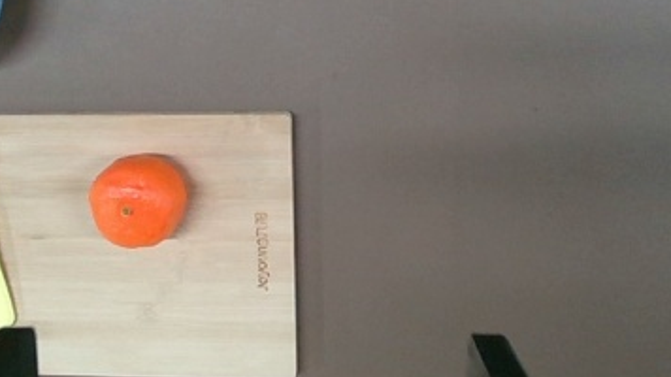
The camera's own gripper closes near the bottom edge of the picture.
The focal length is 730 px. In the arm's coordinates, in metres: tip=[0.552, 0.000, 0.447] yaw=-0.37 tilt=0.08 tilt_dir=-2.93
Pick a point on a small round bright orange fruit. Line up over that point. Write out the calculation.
Small round bright orange fruit: at (140, 195)
Going straight down, the gripper lands at: (322, 102)
Offset right in the image ~ -0.140 m
Offset up in the image ~ -0.061 m
Image right, in the arm's axes = (cos(yaw), sin(yaw)) = (cos(-0.37), sin(-0.37)) = (0.932, -0.362)
Image up, in the arm's axes = (-sin(yaw), cos(yaw)) = (0.362, 0.932)
Move = offset right * image right + offset up * image up = -0.140 * (0.932, -0.362) + (-0.061) * (0.362, 0.932) = (-0.153, -0.006) m
New position = tip + move = (0.552, 0.000) + (-0.153, -0.006) = (0.399, -0.006) m
Distance to move = sqrt((-0.153)**2 + (-0.006)**2) = 0.153 m
Lined up already (within 0.02 m)? 0.153 >= 0.02, so no
